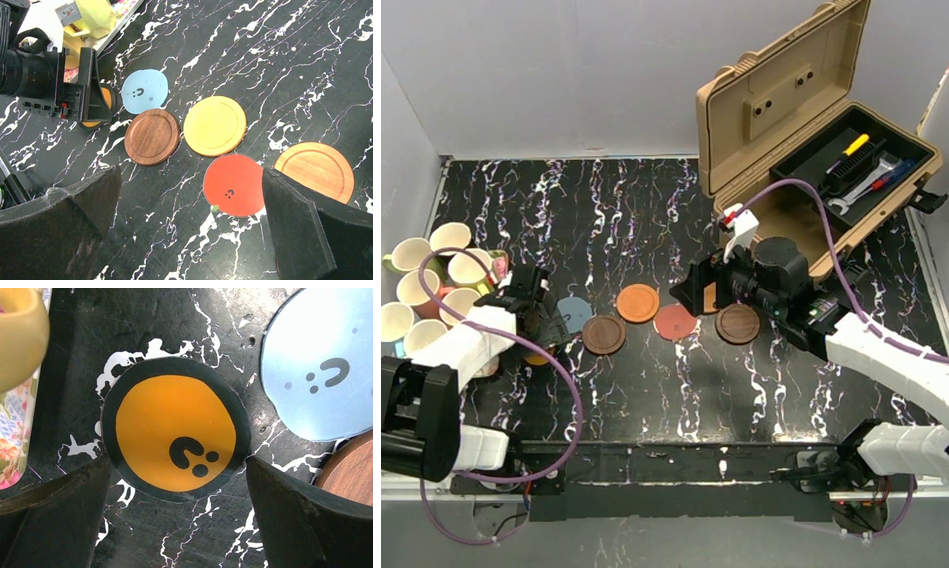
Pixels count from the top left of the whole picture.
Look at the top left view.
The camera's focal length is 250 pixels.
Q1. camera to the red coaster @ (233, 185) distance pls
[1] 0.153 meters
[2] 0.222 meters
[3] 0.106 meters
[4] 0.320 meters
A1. [4]

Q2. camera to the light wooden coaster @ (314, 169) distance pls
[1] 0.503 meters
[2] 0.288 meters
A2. [2]

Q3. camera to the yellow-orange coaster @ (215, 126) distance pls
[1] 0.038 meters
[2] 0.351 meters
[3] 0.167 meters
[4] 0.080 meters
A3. [2]

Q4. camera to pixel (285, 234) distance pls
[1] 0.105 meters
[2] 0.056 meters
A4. [1]

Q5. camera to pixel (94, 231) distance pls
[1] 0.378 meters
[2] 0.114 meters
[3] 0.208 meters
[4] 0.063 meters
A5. [2]

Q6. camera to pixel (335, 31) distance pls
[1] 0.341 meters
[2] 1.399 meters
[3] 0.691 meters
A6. [1]

